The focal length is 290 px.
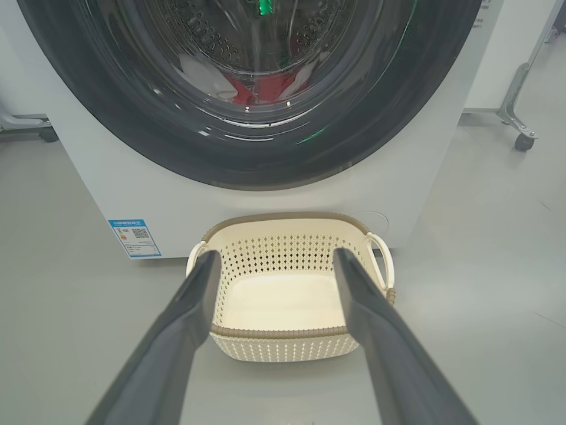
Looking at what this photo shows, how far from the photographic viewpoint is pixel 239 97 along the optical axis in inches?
16.02

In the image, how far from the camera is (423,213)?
0.725m

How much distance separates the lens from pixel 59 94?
35.4 centimetres

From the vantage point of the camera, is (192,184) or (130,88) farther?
(192,184)

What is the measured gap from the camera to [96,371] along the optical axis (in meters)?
0.426

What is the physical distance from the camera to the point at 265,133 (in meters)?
0.399

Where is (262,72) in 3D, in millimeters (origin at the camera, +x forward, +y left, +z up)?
(421, 30, 200)

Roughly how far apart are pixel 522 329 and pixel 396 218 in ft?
0.957

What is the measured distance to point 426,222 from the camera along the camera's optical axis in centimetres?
70.4

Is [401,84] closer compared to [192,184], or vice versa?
[401,84]

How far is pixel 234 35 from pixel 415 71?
0.790 ft

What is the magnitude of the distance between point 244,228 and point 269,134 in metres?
0.171

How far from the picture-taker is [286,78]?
0.416m

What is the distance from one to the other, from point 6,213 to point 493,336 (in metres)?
1.123

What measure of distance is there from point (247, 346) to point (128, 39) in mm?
392

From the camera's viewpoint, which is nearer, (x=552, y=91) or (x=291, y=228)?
(x=291, y=228)

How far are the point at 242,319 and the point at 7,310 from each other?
45.0 centimetres

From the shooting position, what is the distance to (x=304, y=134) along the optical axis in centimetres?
39.1

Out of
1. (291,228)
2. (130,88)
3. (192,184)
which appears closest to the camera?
(130,88)

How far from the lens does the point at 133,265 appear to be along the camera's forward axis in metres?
0.588

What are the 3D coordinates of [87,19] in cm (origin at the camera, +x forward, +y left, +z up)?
(29.6, 20.6, 20.4)

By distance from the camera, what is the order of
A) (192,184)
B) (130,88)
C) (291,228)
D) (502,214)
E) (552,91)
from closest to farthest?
1. (130,88)
2. (192,184)
3. (291,228)
4. (502,214)
5. (552,91)

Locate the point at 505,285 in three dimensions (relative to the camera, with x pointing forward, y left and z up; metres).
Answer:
(0.568, -0.442, -0.145)
